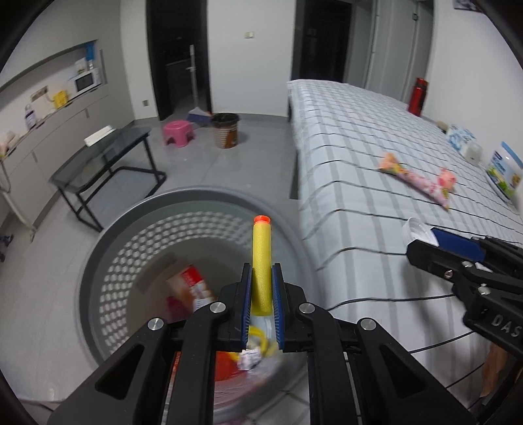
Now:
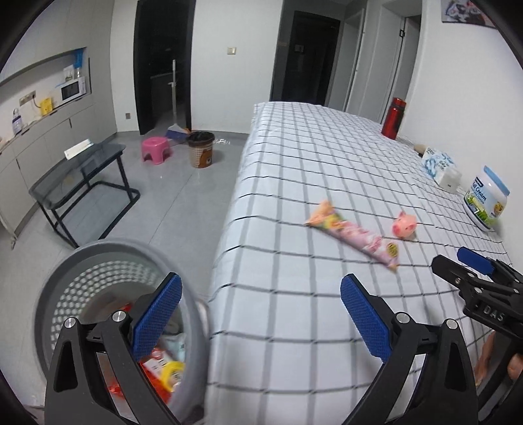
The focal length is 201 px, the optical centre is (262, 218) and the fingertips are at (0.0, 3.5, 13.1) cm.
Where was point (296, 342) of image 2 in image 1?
[403, 255]
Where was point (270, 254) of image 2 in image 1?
[360, 188]
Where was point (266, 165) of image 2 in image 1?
[328, 126]
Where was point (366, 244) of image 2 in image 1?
[426, 186]
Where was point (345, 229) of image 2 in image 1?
[409, 173]
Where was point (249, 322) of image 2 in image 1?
[364, 238]
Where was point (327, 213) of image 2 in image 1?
[393, 161]
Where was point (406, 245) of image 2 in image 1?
[450, 195]
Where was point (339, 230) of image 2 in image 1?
[405, 174]
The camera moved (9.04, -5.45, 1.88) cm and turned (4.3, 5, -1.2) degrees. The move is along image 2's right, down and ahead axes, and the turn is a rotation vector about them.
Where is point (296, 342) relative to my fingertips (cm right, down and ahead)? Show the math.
Same point in image 1: (403, 255)
Lens distortion: too large to triangulate
Estimated depth ≈ 14.5 cm
Right of the camera ≈ 2.9 cm
Down from the camera ≈ 10.5 cm
From the fingertips = (right, down, depth) - fingertips = (2.9, 10.5, 14.5) - (0.0, 3.5, 13.1) = (2.9, 7.0, 1.4) cm
Would the fingertips close on that exact spot? no
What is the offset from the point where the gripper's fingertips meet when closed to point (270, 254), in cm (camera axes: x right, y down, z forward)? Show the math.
Same point in image 1: (360, 188)
Lens distortion: too large to triangulate
Estimated depth ≈ 20.9 cm
Right of the camera = (x - centre x) · depth / focal length = (270 - 262) · 20.9 / 201 = 0.8 cm
Down from the camera = (y - centre y) · depth / focal length = (254 - 218) · 20.9 / 201 = 3.7 cm
From the fingertips = (right, down, depth) - fingertips = (0.8, 3.7, 20.9) - (0.0, 3.5, 13.1) = (0.8, 0.2, 7.8) cm
Would the fingertips close on that exact spot? no
